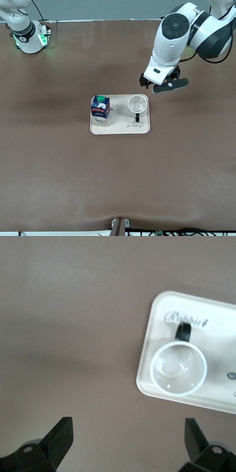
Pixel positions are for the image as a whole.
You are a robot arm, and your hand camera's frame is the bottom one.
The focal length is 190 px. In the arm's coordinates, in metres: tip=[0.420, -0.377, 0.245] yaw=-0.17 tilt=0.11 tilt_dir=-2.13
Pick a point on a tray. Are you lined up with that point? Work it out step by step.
Tray: pixel (217, 330)
Going straight down, the gripper lands at: (140, 363)
Gap right in the picture ≈ 0.159 m
Gap up in the picture ≈ 0.069 m
Picture right, in the arm's axes = (cos(yaw), sin(yaw)) = (cos(-0.17), sin(-0.17)) = (0.986, -0.169)
Picture up, in the arm's axes = (-sin(yaw), cos(yaw)) = (0.169, 0.986)
Move = gap right · picture right + gap up · picture up = 0.159 · (0.986, -0.169) + 0.069 · (0.169, 0.986) = (0.168, 0.041) m
Target = tip + move = (0.420, -0.377) + (0.168, 0.041) = (0.588, -0.336) m
Distance to move = √(0.168² + 0.041²) = 0.173 m
Lined up (within 0.02 m)? 0.173 ≥ 0.02, so no
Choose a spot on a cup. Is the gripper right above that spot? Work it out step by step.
Cup: pixel (179, 368)
Going straight down, the gripper lands at: (140, 363)
Gap right in the picture ≈ 0.082 m
Gap up in the picture ≈ -0.012 m
Picture right, in the arm's axes = (cos(yaw), sin(yaw)) = (cos(-0.17), sin(-0.17)) = (0.986, -0.169)
Picture up, in the arm's axes = (-sin(yaw), cos(yaw)) = (0.169, 0.986)
Move = gap right · picture right + gap up · picture up = 0.082 · (0.986, -0.169) + (-0.012) · (0.169, 0.986) = (0.079, -0.026) m
Target = tip + move = (0.420, -0.377) + (0.079, -0.026) = (0.499, -0.403) m
Distance to move = √(0.079² + (-0.026)²) = 0.083 m
Lined up (within 0.02 m)? 0.083 ≥ 0.02, so no
